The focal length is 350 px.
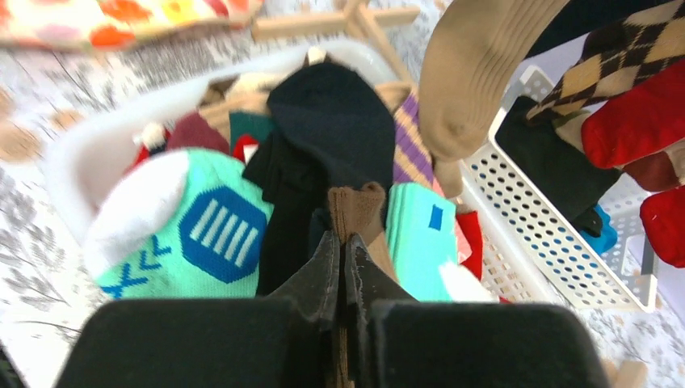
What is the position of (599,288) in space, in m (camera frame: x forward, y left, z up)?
(0.426, -0.313, -0.112)

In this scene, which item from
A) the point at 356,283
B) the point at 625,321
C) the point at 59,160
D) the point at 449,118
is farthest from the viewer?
the point at 625,321

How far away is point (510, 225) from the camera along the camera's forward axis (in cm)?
44.8

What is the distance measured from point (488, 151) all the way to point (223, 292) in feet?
1.079

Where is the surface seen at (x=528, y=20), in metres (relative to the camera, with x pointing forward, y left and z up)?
(0.233, -0.123, 0.120)

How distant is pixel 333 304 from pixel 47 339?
0.258 m

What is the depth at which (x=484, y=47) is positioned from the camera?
249mm

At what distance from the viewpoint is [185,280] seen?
0.178 meters

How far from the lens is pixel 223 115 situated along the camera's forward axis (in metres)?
0.227

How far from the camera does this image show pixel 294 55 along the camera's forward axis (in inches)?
10.60

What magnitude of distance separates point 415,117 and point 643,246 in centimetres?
44.2

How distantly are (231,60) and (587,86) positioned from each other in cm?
37.6

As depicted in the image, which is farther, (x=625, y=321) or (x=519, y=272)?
(x=625, y=321)

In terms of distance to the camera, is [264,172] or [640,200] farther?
[640,200]

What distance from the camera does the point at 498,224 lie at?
12.16 inches

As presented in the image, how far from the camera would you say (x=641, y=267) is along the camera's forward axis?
456mm

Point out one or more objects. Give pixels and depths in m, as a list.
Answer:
- brown sock [355,209]: 0.144 m
- bin [63,153]: 0.179 m

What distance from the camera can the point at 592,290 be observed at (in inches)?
17.18
